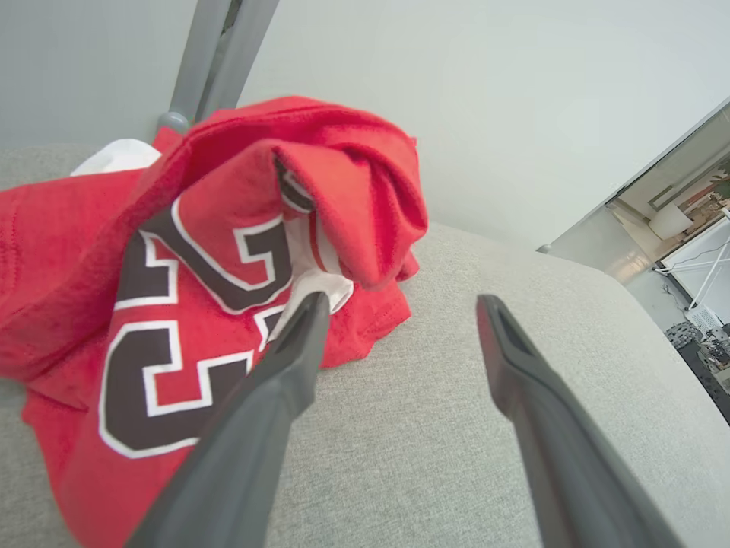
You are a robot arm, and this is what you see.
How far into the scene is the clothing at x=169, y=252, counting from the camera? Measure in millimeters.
approximately 129 millimeters
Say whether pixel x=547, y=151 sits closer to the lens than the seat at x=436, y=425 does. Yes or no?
no
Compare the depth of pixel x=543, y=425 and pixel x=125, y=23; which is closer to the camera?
pixel x=543, y=425
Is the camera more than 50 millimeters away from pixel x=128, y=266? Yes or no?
yes
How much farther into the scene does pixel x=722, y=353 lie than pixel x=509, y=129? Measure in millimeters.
approximately 903 millimeters
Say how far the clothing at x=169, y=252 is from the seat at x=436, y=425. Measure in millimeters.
approximately 201 millimeters
